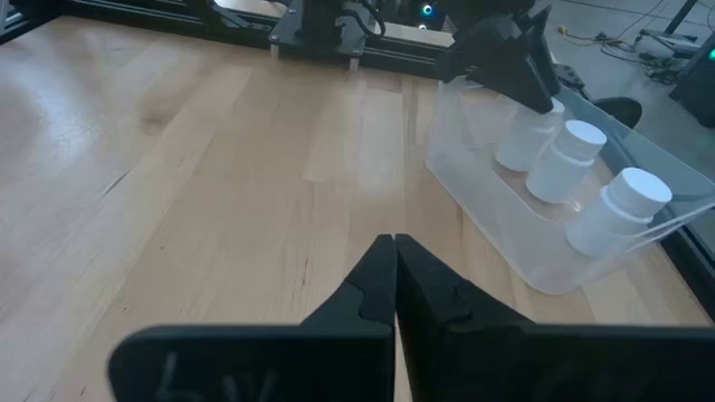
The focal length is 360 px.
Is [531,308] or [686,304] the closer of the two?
[531,308]

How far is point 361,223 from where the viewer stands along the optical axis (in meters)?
0.303

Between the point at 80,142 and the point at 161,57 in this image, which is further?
the point at 161,57

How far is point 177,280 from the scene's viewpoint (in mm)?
243

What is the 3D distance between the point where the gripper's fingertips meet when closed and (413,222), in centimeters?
20.6

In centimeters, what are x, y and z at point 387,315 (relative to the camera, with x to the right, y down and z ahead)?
(0.5, 2.0, 6.4)

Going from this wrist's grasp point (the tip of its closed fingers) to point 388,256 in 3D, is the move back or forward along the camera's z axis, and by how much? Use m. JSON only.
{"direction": "back", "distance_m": 0.017}

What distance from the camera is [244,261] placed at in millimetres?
261

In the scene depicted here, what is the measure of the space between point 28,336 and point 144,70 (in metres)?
0.323

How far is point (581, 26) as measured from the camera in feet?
11.843

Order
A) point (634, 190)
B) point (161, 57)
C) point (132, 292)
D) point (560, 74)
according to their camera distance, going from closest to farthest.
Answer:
1. point (132, 292)
2. point (634, 190)
3. point (161, 57)
4. point (560, 74)

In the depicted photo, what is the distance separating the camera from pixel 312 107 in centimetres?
41.8

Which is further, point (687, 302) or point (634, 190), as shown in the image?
point (687, 302)

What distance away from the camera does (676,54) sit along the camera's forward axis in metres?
3.240

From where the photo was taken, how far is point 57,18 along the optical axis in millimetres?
487

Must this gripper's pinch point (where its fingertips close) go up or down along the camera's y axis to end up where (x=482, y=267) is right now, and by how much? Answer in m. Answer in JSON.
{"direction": "down", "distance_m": 0.032}

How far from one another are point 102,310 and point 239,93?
0.275m

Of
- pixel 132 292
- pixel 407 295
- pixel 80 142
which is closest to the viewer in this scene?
pixel 407 295

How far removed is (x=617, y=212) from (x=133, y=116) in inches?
17.12

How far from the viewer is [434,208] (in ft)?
1.076

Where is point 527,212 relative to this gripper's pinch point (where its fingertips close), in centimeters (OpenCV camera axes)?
(11.2, -1.2, 15.2)

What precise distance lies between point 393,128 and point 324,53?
0.522 feet

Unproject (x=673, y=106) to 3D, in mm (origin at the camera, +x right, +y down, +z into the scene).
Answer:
(2453, -750, 2819)

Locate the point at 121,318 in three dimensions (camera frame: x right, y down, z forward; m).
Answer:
(-0.142, 0.070, 0.220)

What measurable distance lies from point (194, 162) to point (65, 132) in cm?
12.3

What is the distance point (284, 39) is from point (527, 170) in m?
0.340

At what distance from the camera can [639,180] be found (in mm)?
271
